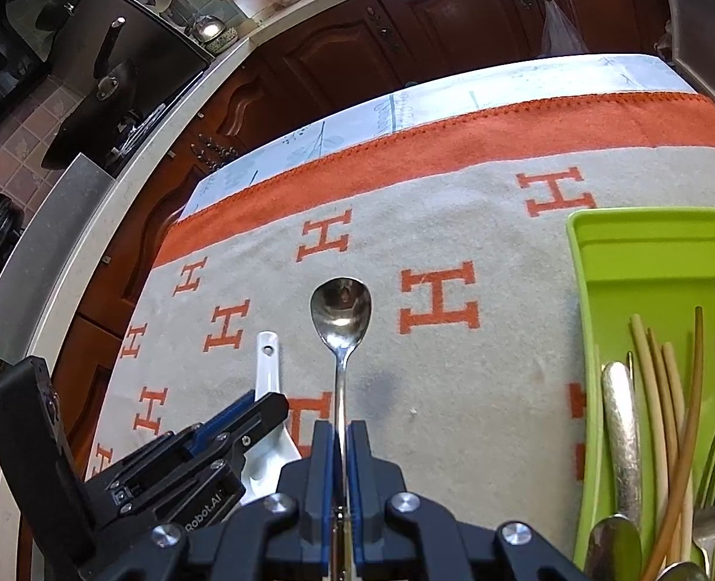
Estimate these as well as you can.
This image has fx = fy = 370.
Between the surface at (354, 272) and the metal spoon @ (340, 308), the one lying at greater depth is the surface at (354, 272).
Between the surface at (221, 361) and the surface at (544, 227), the object deeper in the scene is the surface at (221, 361).
The surface at (129, 528) sits 10 cm from the camera.
